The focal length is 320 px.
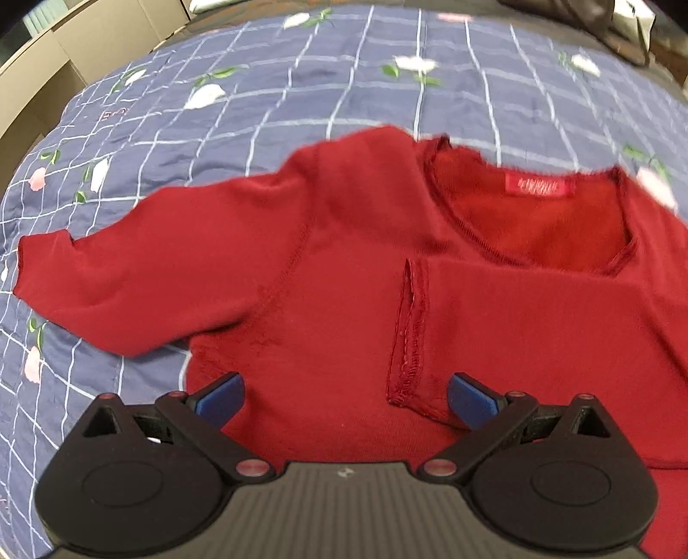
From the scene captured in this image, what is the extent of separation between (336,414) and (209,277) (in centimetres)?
12.2

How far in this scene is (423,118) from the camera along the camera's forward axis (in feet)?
0.76

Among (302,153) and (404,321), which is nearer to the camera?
(404,321)

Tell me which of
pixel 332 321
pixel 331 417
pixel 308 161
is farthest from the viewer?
pixel 308 161

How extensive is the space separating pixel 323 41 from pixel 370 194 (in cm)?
27.8

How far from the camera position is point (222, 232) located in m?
0.22

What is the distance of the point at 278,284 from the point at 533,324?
0.16 meters

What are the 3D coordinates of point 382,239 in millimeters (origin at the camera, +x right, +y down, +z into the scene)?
(23, -38, 201)

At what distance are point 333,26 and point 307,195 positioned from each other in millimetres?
321

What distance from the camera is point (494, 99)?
0.23 m

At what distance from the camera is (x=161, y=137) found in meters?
0.29

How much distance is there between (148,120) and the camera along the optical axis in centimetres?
30.9

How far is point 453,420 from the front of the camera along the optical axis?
0.504 feet

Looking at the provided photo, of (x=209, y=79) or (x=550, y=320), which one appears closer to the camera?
(x=550, y=320)

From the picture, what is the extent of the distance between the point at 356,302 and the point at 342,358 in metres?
0.03

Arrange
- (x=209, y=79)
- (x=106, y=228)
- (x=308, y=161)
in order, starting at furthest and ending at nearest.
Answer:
(x=209, y=79), (x=106, y=228), (x=308, y=161)

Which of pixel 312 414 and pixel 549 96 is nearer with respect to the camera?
pixel 312 414

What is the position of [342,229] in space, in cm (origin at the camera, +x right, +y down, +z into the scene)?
(-0.3, -4.5, 20.7)

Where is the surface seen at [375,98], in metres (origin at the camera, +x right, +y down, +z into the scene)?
(0.026, -0.183, 0.249)

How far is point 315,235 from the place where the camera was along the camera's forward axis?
208mm

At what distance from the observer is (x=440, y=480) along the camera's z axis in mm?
56

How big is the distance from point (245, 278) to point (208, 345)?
0.05 metres

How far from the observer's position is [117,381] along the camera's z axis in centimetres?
20.1
